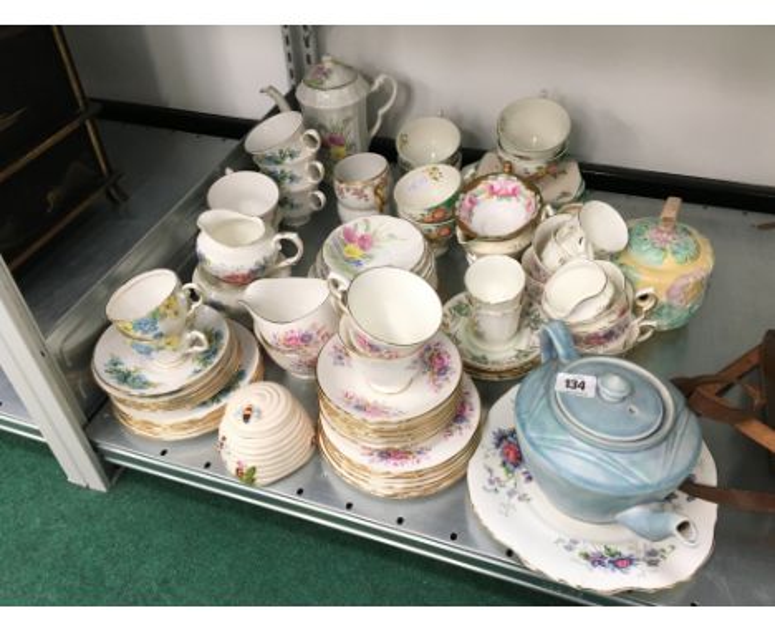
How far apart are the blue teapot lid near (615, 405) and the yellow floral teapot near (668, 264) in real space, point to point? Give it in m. 0.286 metres
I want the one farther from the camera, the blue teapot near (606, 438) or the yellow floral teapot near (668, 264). The yellow floral teapot
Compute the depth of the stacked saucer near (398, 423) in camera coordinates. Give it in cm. 112.6 centimetres
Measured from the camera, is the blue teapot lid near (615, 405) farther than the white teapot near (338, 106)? No
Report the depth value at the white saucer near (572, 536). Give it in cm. 108.5 centimetres
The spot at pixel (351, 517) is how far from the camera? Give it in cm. 117.8 centimetres
